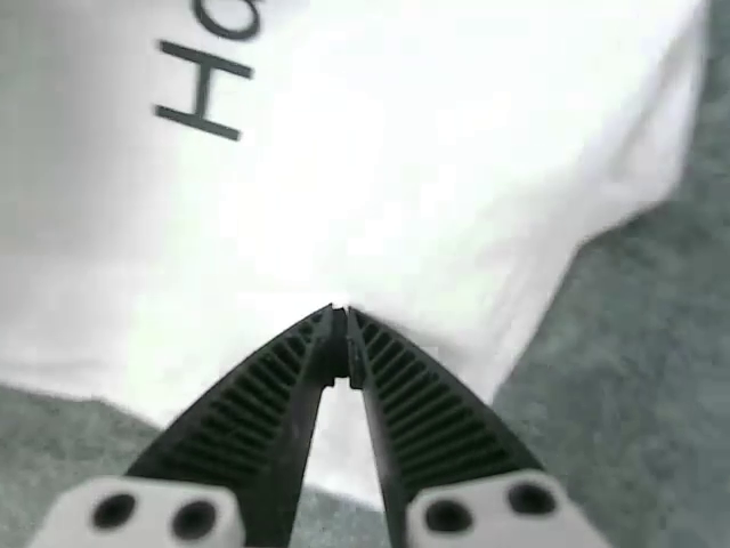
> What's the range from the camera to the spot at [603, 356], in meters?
Approx. 0.152 m.
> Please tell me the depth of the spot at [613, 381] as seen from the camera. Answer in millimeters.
Approx. 157 mm.
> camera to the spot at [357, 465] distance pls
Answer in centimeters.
Approx. 18.0 cm.
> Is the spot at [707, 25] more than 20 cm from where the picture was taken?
No.
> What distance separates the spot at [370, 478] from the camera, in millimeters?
Approx. 183 mm.
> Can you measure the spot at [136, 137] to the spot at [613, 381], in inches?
Approx. 6.0 in.
